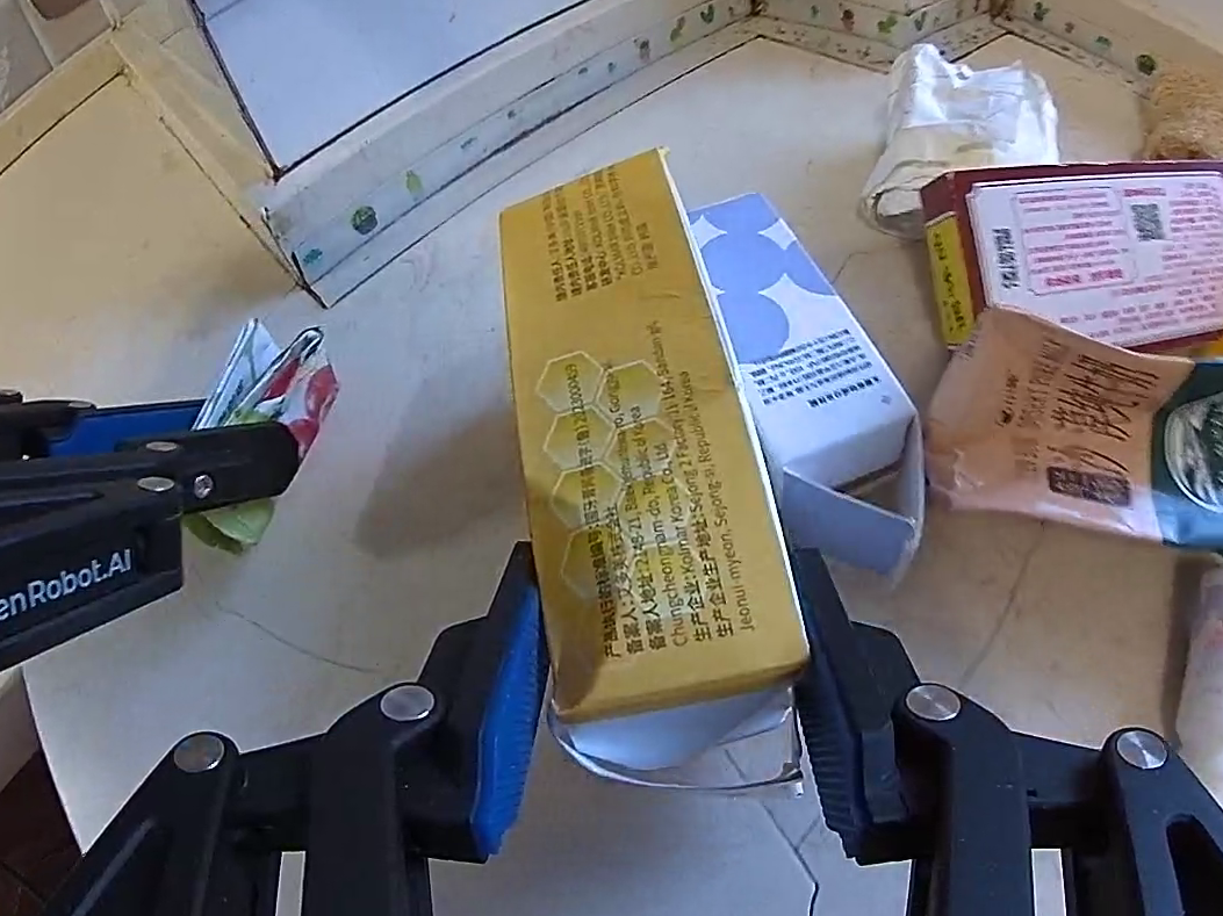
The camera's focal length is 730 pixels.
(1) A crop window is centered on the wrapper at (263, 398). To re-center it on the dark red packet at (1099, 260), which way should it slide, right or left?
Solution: right
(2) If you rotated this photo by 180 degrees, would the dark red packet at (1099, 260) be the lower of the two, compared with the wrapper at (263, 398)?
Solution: yes
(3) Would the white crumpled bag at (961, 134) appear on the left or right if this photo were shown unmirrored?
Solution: right
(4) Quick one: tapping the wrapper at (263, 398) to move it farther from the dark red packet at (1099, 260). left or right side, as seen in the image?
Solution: right
